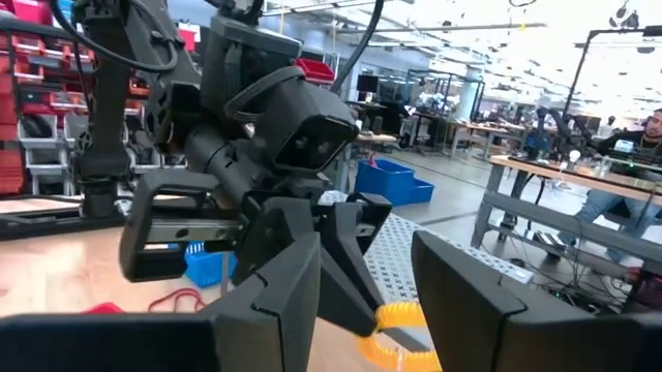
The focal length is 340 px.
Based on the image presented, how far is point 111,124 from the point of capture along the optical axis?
21.02 inches

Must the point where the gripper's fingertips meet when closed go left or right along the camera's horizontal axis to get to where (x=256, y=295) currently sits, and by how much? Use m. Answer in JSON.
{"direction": "left", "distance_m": 0.025}

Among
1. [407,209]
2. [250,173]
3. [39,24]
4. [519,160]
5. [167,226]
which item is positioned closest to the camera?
[167,226]

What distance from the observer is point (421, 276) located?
0.313 ft

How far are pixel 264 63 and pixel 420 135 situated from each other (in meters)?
5.523

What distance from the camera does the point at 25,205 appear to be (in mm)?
618

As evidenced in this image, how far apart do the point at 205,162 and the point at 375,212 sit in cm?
13.3

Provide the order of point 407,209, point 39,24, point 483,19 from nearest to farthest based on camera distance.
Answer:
point 39,24, point 407,209, point 483,19

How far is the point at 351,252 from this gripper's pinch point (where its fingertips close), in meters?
0.087

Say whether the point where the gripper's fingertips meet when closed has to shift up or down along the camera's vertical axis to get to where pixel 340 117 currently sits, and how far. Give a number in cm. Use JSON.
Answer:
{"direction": "up", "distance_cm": 6.2}

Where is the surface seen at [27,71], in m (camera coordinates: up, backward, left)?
(0.591, -1.697, 1.561)

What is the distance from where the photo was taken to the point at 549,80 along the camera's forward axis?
15.769 ft

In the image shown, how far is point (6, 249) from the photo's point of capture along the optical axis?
50.5 centimetres

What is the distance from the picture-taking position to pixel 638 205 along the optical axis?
6.694 feet

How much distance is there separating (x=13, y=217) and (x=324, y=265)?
25.29 inches

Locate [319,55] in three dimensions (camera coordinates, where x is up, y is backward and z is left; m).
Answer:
(2.091, -5.292, 0.216)

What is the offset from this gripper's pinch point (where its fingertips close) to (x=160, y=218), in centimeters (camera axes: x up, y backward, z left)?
(0.4, -4.5, 9.0)

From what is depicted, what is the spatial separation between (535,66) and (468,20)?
122.2 centimetres

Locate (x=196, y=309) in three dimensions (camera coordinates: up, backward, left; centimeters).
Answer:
(-16.3, -44.3, 18.2)

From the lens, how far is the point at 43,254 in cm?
50.6

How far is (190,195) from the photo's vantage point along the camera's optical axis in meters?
0.165

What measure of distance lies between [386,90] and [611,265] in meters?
3.895

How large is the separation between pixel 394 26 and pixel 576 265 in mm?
4393

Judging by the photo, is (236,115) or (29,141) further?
(29,141)

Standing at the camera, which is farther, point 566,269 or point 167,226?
point 566,269

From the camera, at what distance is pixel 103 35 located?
0.390 m

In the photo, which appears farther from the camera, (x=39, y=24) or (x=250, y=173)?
(x=39, y=24)
